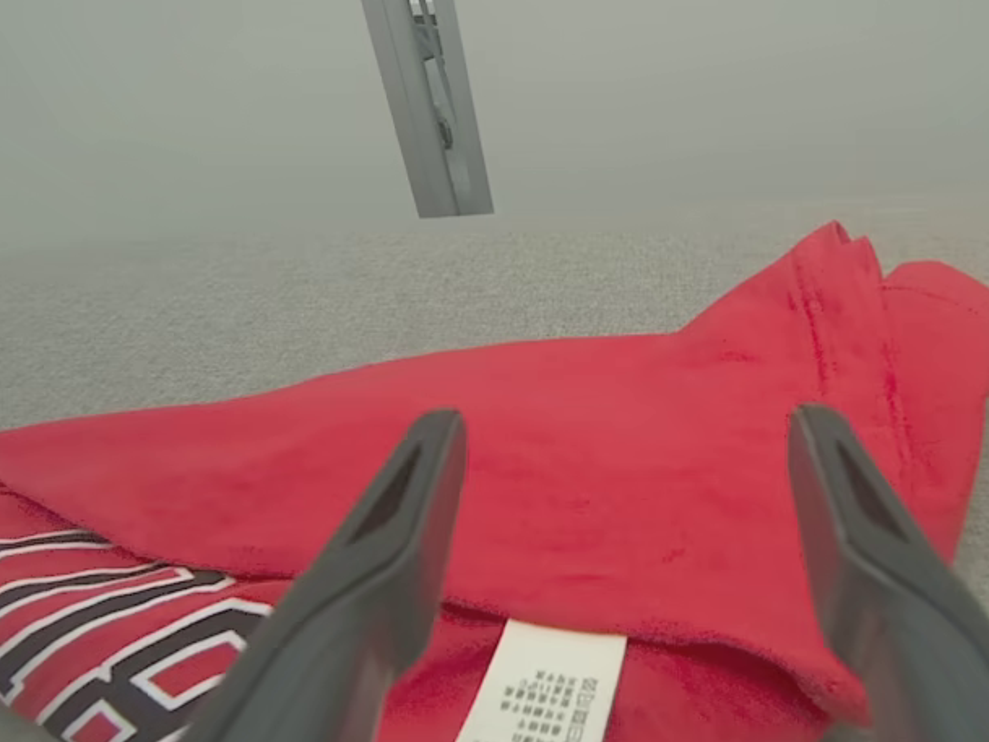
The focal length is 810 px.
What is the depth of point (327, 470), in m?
0.209
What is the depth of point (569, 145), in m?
0.721
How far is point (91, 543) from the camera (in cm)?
19.3
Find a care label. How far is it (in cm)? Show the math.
Location: (531, 733)
Opposite edges: (479, 687), (606, 722)
Apparent size = √((606 - 479)² + (722 - 687)²) = 132 px
True size ≈ 2.4 cm
Distance from the camera = focal length · true size / apparent size = 810 · 2.4 / 132 = 14.7 cm
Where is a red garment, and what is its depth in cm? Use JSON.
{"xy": [626, 518], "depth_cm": 18.4}
